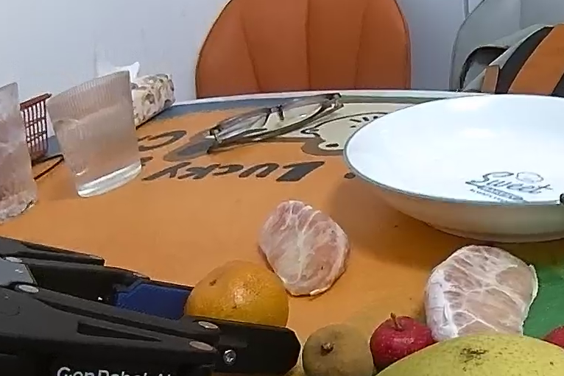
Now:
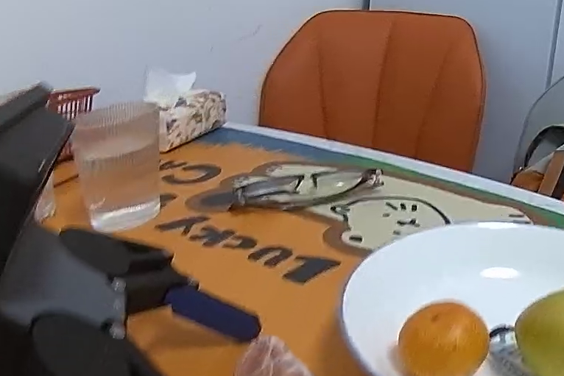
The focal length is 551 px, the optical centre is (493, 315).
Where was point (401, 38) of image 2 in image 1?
[320, 0]
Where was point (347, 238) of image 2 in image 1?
[324, 146]
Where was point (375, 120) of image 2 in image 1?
[309, 74]
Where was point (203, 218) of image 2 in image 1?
[185, 163]
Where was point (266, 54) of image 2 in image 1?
[194, 42]
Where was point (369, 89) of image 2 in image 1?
[298, 54]
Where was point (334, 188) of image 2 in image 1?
[299, 118]
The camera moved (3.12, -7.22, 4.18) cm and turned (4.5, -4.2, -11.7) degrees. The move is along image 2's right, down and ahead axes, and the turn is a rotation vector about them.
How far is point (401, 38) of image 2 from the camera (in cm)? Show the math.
Match in image 1: (320, 0)
Lens distortion: too large to triangulate
Depth by eye ~ 106.6 cm
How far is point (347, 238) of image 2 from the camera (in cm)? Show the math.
Match in image 1: (324, 146)
Lens distortion: too large to triangulate
Depth by eye ~ 41.7 cm
